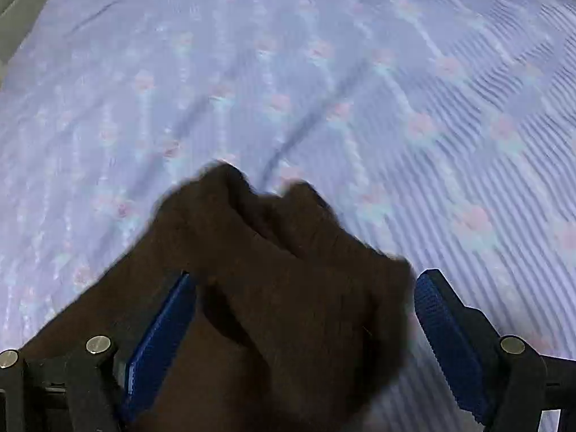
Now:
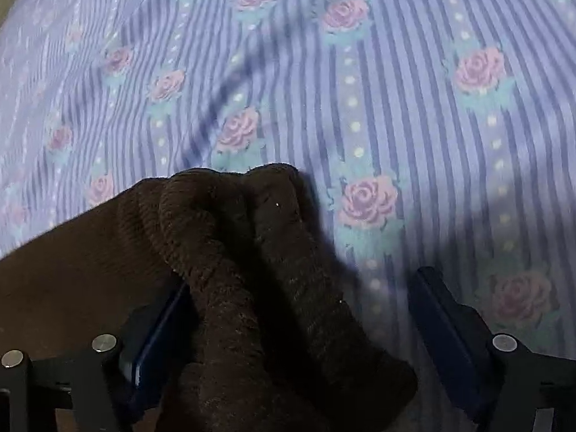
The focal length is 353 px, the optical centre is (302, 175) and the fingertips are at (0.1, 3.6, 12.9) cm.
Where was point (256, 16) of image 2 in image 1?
[283, 117]
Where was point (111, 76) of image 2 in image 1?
[169, 161]
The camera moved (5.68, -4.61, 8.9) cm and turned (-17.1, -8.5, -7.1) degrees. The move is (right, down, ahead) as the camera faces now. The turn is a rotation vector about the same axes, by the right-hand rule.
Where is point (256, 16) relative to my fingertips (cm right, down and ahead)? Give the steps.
Same point in image 1: (283, 117)
Lens distortion: noticeable, but triangulation still works here
With the camera's turn undone = (283, 117) rotated by (17.1, 8.5, 7.1) degrees = (352, 0)
Shift in x = 352 - 256 = 96 px
Pixels from centre = 352 - 302 = 50 px
Depth = (focal length × move right - pixels from centre × move ahead) / shift = (353 × 5.68 - 50 × 8.9) / 96 = (2005.04 - 445) / 96 = 1560.04 / 96 = 16.3 cm
Right of the camera ≈ -2.3 cm
Down from the camera ≈ -7.9 cm
Offset = (right, down, depth) - fingertips = (-2.3, -7.9, 16.3) - (0.1, 3.6, 12.9) = (-2.4, -11.5, 3.4) cm
Would closing now pinch that exact spot? no
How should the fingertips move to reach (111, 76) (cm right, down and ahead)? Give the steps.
Same point in image 1: (169, 161)
Lens distortion: too large to triangulate
Depth by eye ≈ 19.4 cm
Right of the camera ≈ -12.1 cm
Down from the camera ≈ -6.3 cm
Offset = (right, down, depth) - fingertips = (-12.1, -6.3, 19.4) - (0.1, 3.6, 12.9) = (-12.2, -9.9, 6.5) cm
Would closing now pinch that exact spot? no
